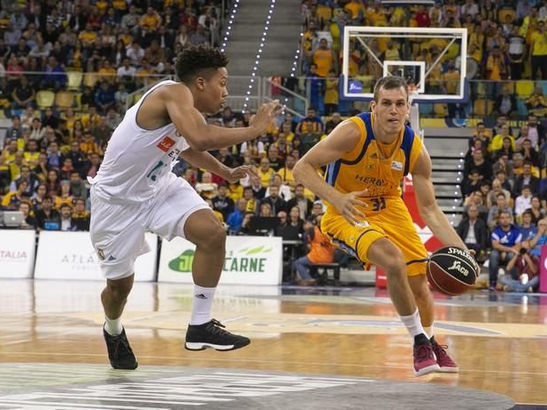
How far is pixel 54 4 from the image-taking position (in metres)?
26.6

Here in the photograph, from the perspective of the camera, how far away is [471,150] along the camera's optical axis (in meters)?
19.8

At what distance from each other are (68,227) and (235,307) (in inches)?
274

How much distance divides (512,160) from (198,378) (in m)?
14.3

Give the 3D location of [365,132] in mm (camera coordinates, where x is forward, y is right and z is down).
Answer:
(7205, 637, -504)

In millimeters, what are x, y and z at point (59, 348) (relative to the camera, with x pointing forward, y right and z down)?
(8057, -1655, 1107)

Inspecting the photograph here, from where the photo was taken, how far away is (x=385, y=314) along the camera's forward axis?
11.9 m

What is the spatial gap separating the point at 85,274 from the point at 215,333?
11603 millimetres

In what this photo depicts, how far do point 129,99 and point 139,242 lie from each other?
14692 mm

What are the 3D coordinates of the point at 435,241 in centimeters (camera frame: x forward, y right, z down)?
(1611, 252, 56)

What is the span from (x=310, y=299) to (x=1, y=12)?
1609 cm

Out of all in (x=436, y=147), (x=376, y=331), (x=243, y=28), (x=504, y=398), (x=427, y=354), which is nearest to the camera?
(x=504, y=398)

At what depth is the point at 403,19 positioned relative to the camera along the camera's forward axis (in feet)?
71.8

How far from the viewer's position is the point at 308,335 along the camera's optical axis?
9.29m

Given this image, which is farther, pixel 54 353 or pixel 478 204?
pixel 478 204

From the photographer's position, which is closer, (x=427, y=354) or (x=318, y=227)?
(x=427, y=354)

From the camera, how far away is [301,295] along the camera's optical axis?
1485 centimetres

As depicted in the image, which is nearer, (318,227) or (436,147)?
(318,227)

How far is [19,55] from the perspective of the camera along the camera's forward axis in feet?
82.3

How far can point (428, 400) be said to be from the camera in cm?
559

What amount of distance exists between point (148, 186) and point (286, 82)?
14277mm

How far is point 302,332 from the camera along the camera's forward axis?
31.2 feet

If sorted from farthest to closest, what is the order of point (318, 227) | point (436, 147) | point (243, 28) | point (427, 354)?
point (243, 28) > point (436, 147) > point (318, 227) > point (427, 354)
